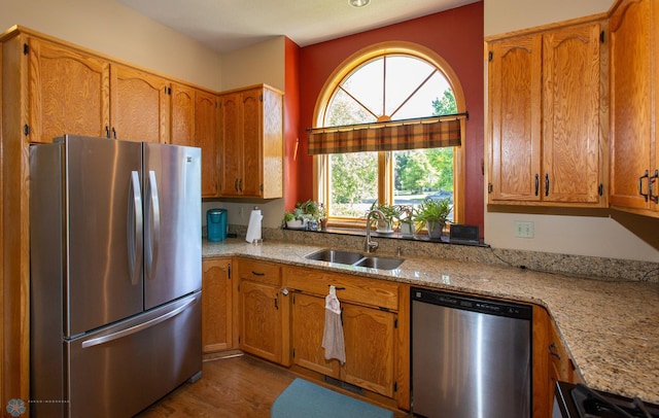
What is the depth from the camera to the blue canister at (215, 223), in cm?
316.8
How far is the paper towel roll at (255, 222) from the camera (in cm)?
302.9
